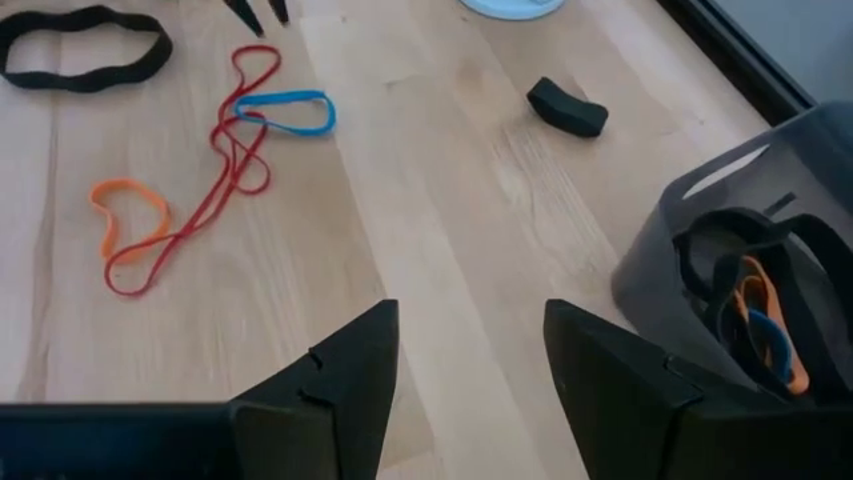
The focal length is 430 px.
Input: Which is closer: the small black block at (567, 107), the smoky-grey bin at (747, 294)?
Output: Closer: the smoky-grey bin
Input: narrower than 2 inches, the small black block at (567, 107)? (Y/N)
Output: Y
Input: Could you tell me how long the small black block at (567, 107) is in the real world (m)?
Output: Somewhere around 0.055 metres.
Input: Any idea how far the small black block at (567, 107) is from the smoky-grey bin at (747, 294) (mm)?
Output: Estimated: 157 millimetres.
